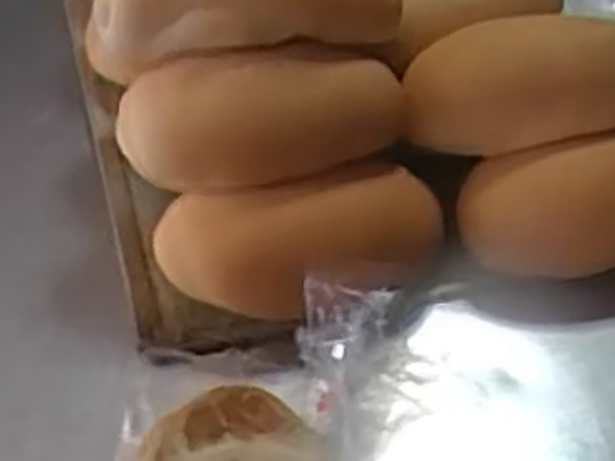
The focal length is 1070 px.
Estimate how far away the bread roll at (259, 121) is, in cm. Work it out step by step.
Endpoints: (114, 130), (405, 108)
Actual span ≈ 14.5 cm
Span in pixels = √((405 - 114)² + (130 - 108)²) = 292 px
Distance = focal length · actual span / span in pixels = 1070 · 14.5 / 292 = 53.1 cm
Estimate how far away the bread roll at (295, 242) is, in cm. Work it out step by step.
Endpoints: (160, 270), (443, 220)
Actual span ≈ 14.3 cm
Span in pixels = √((443 - 160)² + (270 - 220)²) = 287 px
Distance = focal length · actual span / span in pixels = 1070 · 14.3 / 287 = 53.3 cm
